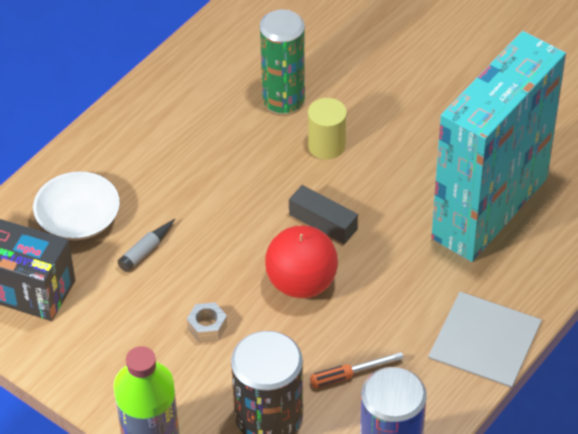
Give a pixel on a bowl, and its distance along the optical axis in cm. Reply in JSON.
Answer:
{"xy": [76, 205], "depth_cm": 216.3}

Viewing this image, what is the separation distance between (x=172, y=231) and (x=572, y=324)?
47.3 centimetres

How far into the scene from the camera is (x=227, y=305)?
2072mm

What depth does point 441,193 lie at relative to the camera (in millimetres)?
2059

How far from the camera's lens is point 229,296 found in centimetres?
208.0

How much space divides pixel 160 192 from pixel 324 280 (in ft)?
0.853

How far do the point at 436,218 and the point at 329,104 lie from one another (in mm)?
203

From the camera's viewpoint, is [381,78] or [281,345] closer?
[281,345]

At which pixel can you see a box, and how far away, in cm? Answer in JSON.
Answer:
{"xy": [496, 145], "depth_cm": 198.0}

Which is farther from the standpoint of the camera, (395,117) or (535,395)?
(535,395)

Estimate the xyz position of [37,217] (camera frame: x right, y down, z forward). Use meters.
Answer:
(-0.291, 0.001, 2.120)

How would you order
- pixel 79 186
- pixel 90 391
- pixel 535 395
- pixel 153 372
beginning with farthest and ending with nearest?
pixel 535 395
pixel 79 186
pixel 90 391
pixel 153 372

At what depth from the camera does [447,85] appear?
2285mm

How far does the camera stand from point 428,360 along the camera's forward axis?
6.629ft

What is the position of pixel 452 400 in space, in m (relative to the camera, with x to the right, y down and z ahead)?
(0.177, 0.199, 1.986)

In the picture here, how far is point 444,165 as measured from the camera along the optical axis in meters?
2.019

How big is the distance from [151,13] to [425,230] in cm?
158.8

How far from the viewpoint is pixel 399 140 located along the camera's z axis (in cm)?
222.7

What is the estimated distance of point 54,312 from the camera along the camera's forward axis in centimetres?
205.9
